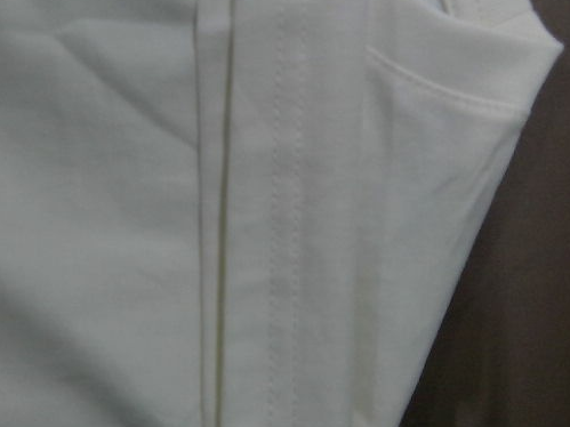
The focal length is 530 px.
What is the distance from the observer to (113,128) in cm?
14.7

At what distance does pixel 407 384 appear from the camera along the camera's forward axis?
159 millimetres

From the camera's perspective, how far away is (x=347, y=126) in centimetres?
15.2

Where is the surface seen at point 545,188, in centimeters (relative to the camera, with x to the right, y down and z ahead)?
(8.0, -0.8, 16.2)

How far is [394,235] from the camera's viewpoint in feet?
0.51

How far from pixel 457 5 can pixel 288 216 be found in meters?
0.08

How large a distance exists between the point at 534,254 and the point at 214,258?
3.85 inches

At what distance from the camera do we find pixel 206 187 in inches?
5.95

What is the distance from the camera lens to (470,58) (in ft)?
0.51

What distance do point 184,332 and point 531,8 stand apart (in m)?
0.14

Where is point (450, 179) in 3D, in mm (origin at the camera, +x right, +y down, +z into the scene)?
(49, -10, 155)

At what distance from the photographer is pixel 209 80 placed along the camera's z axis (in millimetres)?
149

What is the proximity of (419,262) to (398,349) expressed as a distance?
27 mm

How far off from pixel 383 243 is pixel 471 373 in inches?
1.95

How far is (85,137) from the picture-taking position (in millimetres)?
146

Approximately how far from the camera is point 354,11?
0.493 ft

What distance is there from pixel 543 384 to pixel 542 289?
3.0 cm

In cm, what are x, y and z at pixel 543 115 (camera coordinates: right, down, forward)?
(7.9, -3.0, 16.1)
